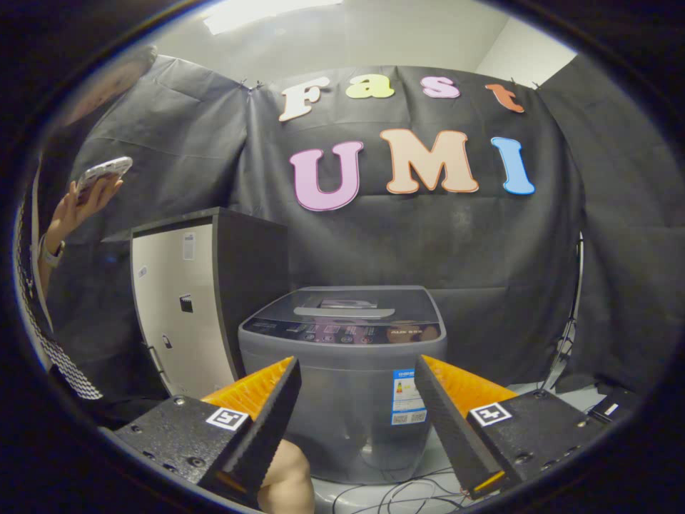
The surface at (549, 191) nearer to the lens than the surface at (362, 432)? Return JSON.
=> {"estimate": false}
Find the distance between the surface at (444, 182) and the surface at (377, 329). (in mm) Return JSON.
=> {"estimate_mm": 648}
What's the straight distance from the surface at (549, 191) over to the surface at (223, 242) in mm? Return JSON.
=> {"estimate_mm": 1091}
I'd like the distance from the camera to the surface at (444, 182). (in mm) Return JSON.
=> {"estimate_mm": 726}
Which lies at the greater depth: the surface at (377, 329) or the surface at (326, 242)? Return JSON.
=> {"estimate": "surface at (326, 242)"}
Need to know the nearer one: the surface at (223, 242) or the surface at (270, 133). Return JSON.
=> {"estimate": "surface at (223, 242)"}
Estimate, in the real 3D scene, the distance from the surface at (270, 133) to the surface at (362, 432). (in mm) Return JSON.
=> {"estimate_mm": 1244}
